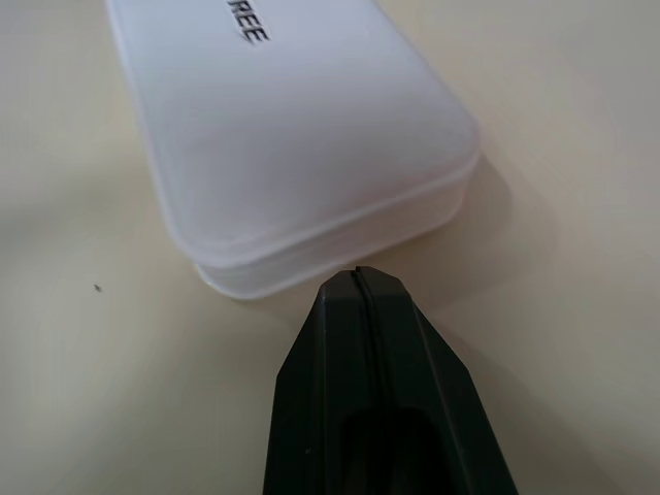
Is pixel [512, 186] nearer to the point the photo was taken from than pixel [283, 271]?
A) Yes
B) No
B
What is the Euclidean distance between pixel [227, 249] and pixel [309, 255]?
0.019 meters
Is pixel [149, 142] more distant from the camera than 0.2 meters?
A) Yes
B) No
B
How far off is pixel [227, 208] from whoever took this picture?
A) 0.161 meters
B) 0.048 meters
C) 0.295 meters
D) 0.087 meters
D
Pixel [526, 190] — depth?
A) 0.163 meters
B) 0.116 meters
B
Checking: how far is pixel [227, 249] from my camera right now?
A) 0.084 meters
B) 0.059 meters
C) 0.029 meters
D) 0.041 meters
A
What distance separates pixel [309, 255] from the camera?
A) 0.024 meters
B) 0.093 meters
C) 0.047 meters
B
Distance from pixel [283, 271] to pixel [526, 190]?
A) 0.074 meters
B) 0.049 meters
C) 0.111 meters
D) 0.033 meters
A
